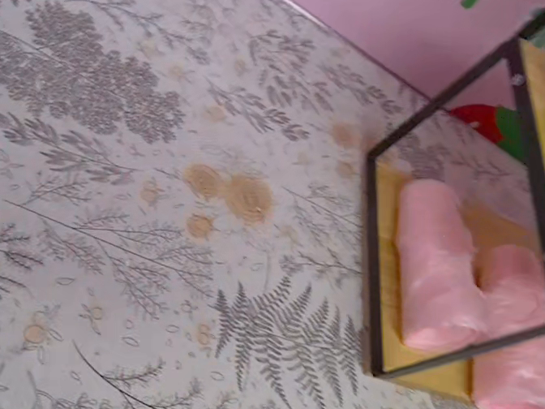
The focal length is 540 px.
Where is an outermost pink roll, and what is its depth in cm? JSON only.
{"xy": [440, 298], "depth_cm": 42.6}
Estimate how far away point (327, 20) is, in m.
0.599
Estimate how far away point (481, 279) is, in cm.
49.4
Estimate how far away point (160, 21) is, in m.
0.477
